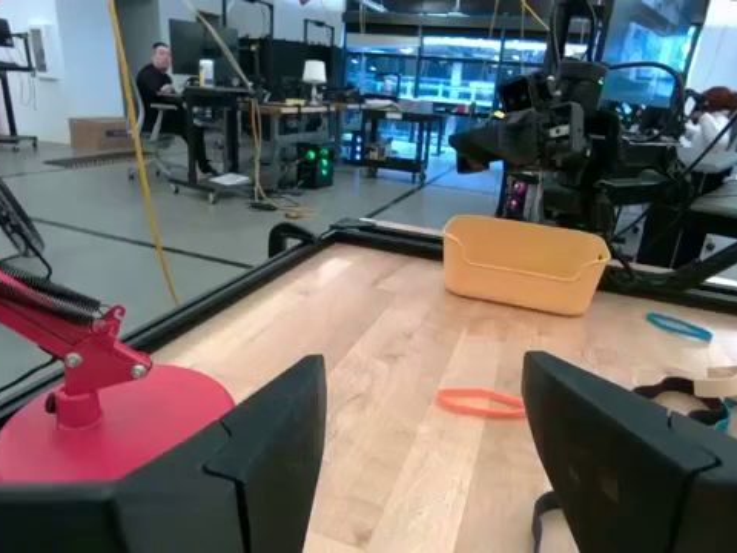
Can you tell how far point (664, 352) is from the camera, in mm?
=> 529 mm
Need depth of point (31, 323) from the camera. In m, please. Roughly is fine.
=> 0.28 m
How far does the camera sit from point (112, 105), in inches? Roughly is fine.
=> 216 in
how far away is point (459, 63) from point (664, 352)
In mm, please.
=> 4490 mm
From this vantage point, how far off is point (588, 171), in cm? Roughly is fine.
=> 67 cm
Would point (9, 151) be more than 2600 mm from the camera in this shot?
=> Yes
